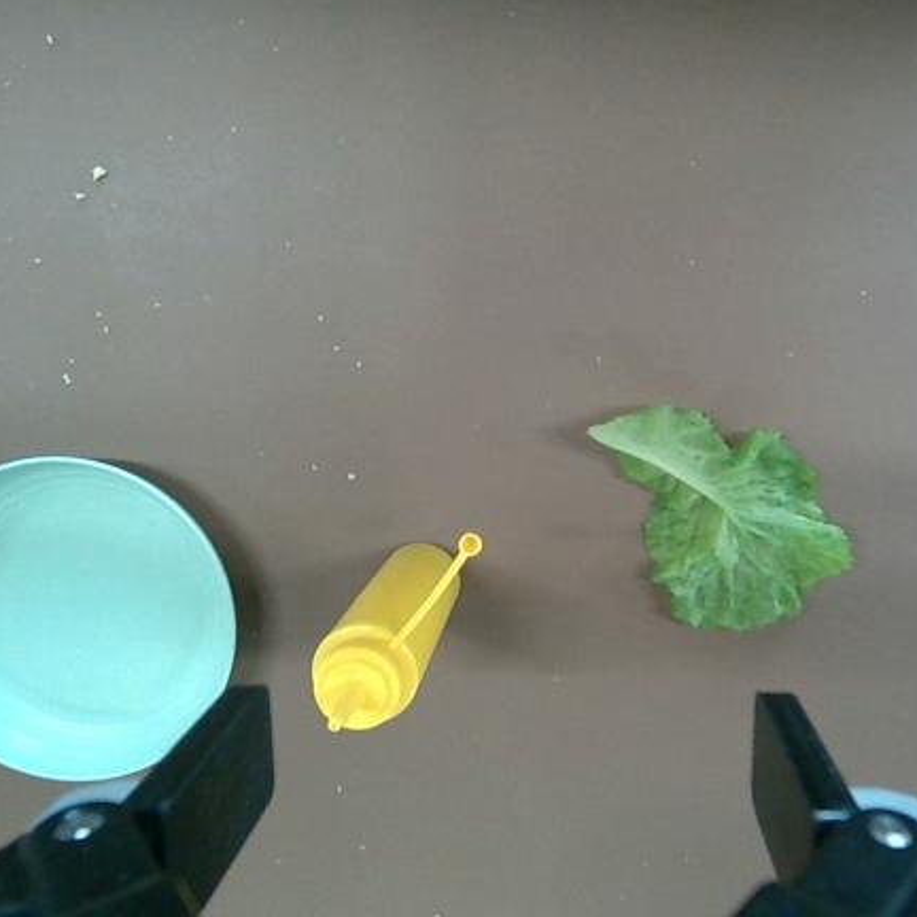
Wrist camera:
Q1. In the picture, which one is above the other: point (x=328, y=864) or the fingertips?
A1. the fingertips

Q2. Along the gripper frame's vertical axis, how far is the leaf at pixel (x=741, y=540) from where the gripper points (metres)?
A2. 0.052 metres down

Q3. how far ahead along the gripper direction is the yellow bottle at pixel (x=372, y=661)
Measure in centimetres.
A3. ~18.3 centimetres

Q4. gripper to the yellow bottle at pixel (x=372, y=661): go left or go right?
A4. left

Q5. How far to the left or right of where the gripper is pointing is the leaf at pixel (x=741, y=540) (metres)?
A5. 0.111 metres right

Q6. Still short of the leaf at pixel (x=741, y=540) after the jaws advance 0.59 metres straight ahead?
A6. no

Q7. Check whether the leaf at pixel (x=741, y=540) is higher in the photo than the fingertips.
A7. yes

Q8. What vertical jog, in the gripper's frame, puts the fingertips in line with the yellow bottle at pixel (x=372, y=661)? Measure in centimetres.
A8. 6.9 centimetres down

